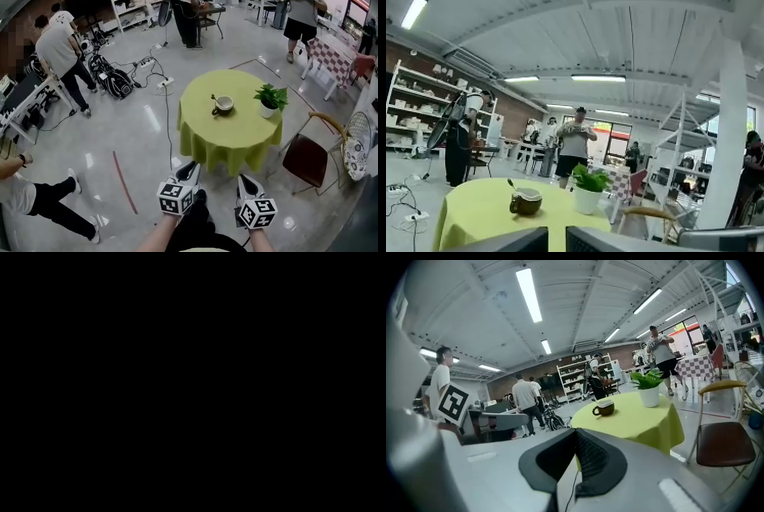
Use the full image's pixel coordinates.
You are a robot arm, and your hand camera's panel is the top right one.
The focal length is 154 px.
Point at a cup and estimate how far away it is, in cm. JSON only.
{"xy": [526, 204], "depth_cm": 43.1}
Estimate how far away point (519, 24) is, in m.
2.187
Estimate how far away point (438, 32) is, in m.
2.450
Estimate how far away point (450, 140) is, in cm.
183.8
